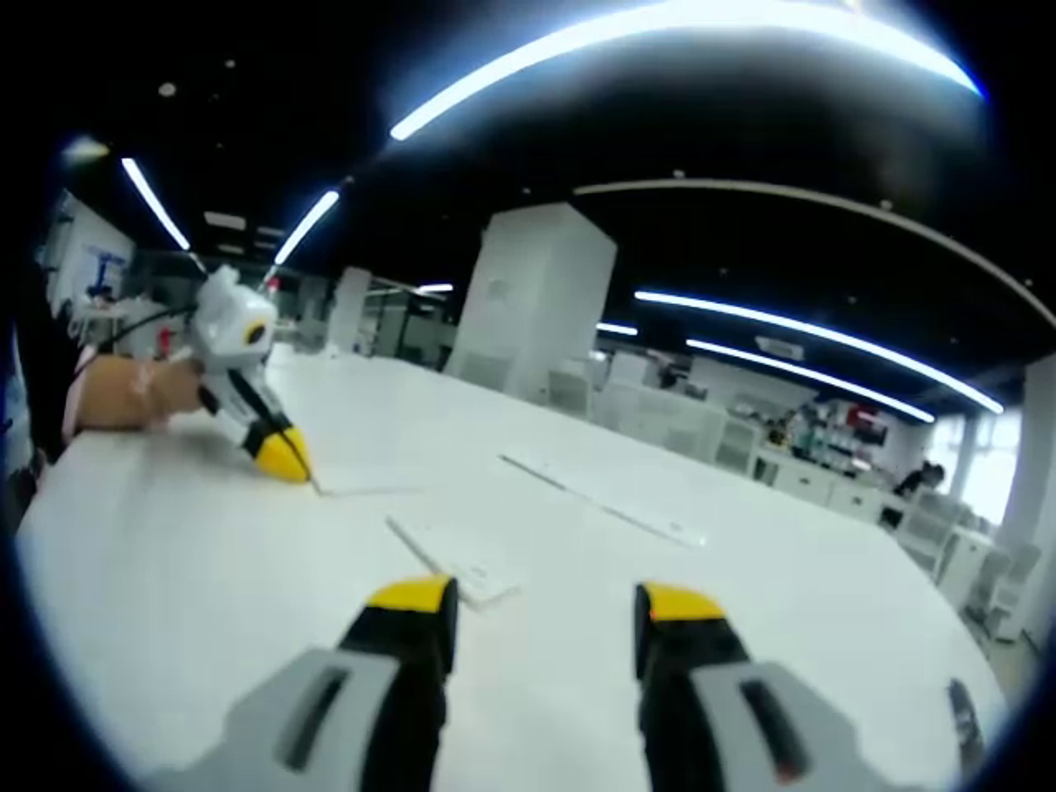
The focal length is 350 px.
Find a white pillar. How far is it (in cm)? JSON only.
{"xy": [545, 264], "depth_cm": 292.8}
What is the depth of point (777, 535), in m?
0.357
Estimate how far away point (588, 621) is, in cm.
17.0
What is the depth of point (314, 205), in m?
3.029
